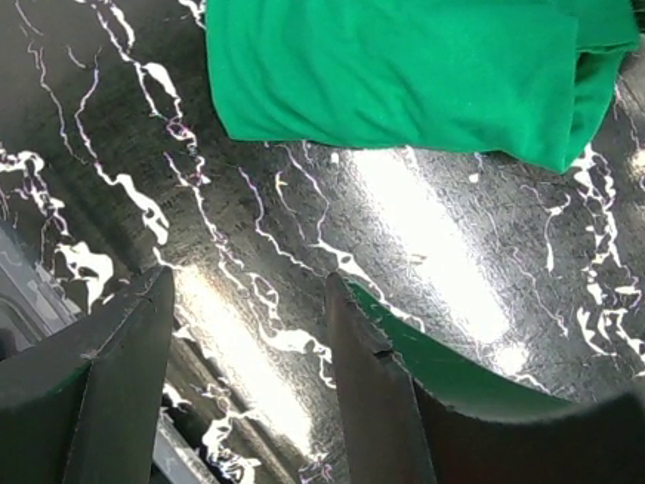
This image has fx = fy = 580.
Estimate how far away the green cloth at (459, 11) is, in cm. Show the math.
Real size ≈ 24.4 cm
Edge pixels: (207, 11), (630, 11)
Apparent size = 630 − 207 = 423 px
Distance from the camera = focal length × real size / apparent size = 580 × 24.4 / 423 = 33.5 cm
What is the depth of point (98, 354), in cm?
8.8
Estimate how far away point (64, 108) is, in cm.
37.0
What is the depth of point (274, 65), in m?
0.335
